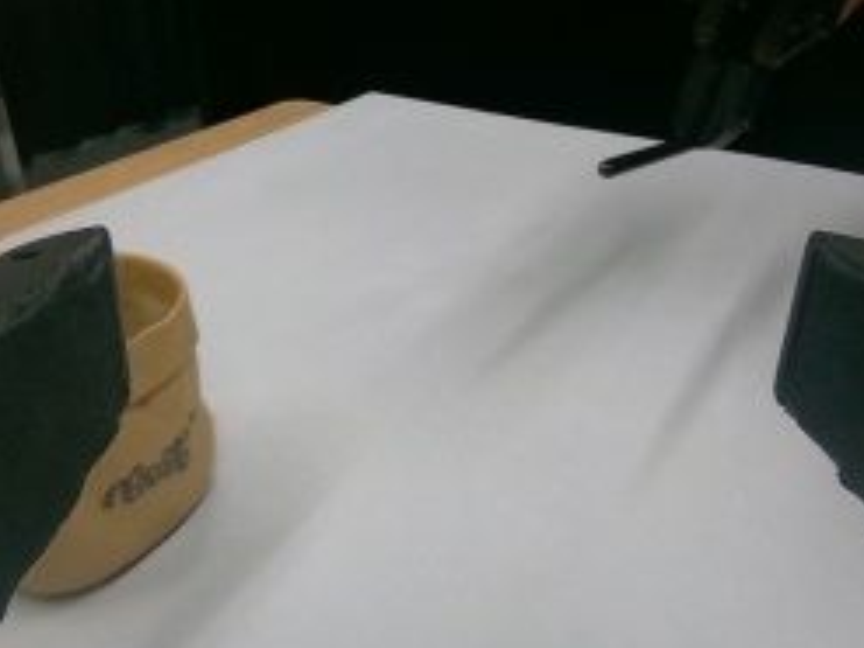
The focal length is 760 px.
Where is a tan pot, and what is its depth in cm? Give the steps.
Location: (148, 478)
Edges: (103, 578), (186, 289)
Span in the image = sqrt((186 - 103)^2 + (578 - 289)^2) = 301 px
True span: about 9.1 cm
Distance from the camera = focal length * true span / span in the image = 760 * 9.1 / 301 = 23.0 cm
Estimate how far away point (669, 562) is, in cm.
24.5
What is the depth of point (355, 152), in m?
0.606
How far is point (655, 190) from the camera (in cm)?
54.1
